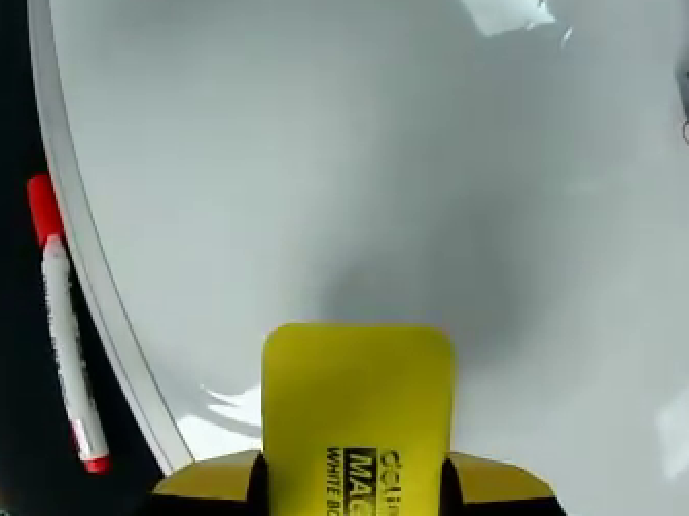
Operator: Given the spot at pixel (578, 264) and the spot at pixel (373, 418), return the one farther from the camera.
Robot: the spot at pixel (578, 264)
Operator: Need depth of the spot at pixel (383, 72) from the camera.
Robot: 19.6 centimeters
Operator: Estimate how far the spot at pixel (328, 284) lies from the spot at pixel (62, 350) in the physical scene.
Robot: 13.2 centimeters
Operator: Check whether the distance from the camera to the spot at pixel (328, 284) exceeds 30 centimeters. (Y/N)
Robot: N
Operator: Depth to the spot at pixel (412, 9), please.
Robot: 20.1 centimeters
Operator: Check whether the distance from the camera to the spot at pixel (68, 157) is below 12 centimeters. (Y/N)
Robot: N
